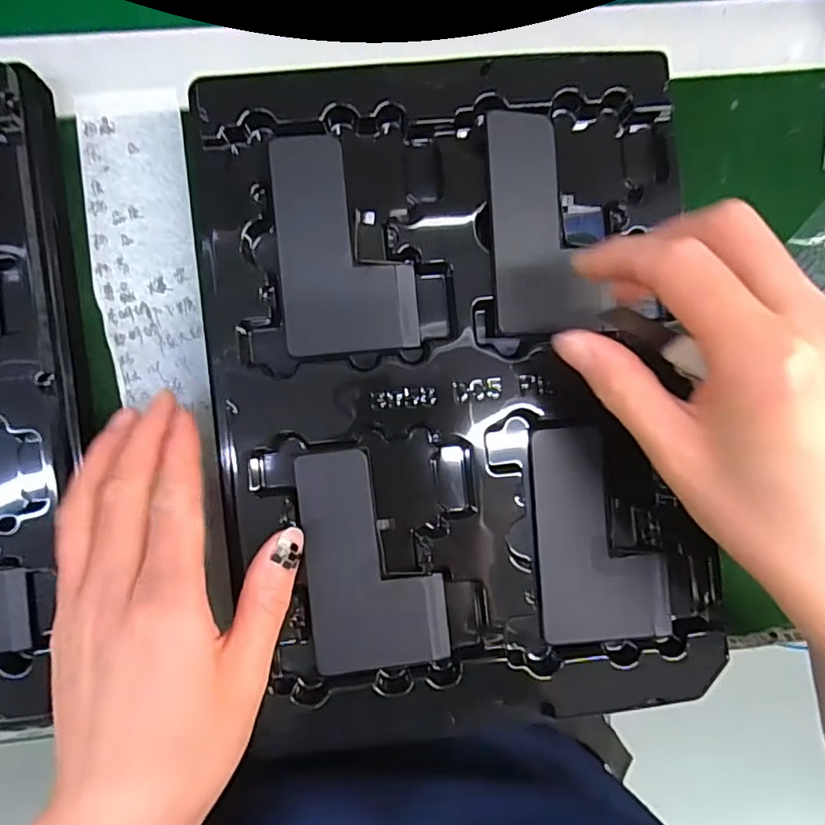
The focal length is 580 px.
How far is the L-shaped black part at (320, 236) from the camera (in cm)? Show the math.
Edges: (327, 136), (345, 355)
True span ≈ 9.7 cm
Span in the image = √((345 − 327)² + (355 − 136)²) = 220 px
Depth = focal length × true span / span in the image = 580 × 9.7 / 220 = 25.6 cm
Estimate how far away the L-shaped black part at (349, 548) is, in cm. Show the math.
Edges: (356, 447), (382, 669)
True span ≈ 9.8 cm
Span in the image = √((382 − 356)² + (669 − 447)²) = 224 px
Depth = focal length × true span / span in the image = 580 × 9.8 / 224 = 25.4 cm
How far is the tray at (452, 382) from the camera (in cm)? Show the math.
Edges: (429, 61), (492, 724)
True span ≈ 29.1 cm
Span in the image = √((492 − 429)² + (724 − 61)²) = 666 px
Depth = focal length × true span / span in the image = 580 × 29.1 / 666 = 25.3 cm
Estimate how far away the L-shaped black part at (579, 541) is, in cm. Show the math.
Edges: (590, 426), (605, 641)
True span ≈ 9.6 cm
Span in the image = √((605 − 590)² + (641 − 426)²) = 216 px
Depth = focal length × true span / span in the image = 580 × 9.6 / 216 = 25.8 cm
